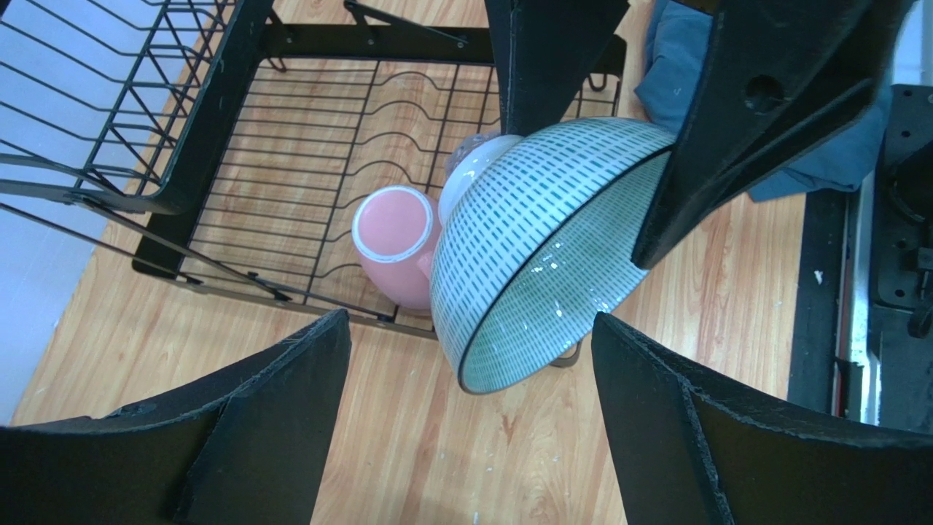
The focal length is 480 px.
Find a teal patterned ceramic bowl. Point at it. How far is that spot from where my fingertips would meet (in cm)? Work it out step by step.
Where the fingertips would meet: at (470, 327), depth ~ 14.9 cm
Teal patterned ceramic bowl: at (555, 224), depth ~ 11.4 cm
Forward = object depth - fingertip depth = 11.4 - 14.9 = -3.5 cm
Right of the fingertips ~ 2.1 cm
Down from the fingertips ~ -2.9 cm
Straight-line distance = sqrt(forward**2 + right**2 + down**2) = sqrt((-3.5)**2 + 2.1**2 + (-2.9)**2) = 5.0 cm
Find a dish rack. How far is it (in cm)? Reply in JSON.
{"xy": [273, 115], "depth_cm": 53.5}
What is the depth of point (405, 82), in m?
0.513
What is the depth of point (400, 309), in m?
0.438
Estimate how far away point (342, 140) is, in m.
0.507
